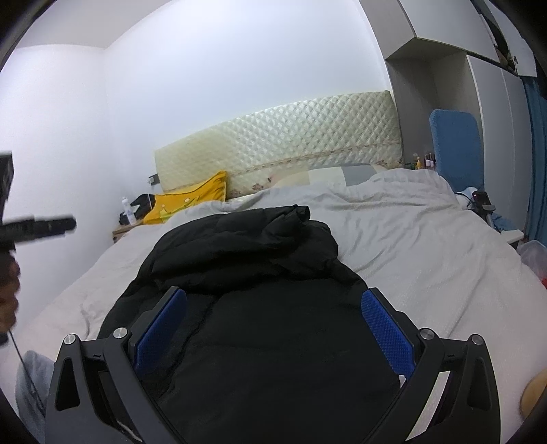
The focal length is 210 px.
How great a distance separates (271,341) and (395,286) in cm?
24.1

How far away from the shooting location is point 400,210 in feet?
1.882

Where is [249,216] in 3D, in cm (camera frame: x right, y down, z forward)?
(-4.5, -2.2, 42.6)

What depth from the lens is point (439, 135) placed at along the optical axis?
640 millimetres

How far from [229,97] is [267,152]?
48.1cm

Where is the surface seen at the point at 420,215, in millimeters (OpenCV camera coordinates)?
(450, -36, 518)

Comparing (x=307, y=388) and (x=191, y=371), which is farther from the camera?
(x=191, y=371)

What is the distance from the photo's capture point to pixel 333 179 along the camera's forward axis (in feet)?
2.975

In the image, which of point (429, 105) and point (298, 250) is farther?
point (429, 105)

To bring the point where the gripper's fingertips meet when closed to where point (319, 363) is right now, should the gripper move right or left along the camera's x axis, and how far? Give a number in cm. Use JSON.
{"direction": "right", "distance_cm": 5.5}

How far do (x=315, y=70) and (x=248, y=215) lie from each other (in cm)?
116.0

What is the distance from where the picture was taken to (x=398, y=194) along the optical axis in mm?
645

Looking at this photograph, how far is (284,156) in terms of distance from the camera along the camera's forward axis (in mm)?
1212

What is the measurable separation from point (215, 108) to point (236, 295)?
1.296 meters

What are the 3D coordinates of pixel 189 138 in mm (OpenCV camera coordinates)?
(-561, -606, 1268)

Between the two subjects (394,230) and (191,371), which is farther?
(394,230)

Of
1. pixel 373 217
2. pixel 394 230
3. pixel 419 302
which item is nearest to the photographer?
pixel 419 302

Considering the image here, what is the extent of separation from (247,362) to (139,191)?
1899 mm

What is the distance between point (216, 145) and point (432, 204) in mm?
1228

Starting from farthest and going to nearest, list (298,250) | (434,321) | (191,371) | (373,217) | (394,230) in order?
(373,217) → (394,230) → (298,250) → (434,321) → (191,371)

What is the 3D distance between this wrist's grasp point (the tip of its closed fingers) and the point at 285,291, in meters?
0.240

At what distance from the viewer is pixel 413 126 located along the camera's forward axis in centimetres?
97.5

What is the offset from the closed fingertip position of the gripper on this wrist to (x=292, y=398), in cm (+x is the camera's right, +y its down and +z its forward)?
(2.0, 14.2, 3.5)

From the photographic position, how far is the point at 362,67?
941mm

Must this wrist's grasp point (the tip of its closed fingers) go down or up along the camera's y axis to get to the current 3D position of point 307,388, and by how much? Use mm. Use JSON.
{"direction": "down", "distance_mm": 136}

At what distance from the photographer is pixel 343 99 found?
99.9cm

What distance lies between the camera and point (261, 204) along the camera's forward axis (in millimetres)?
846
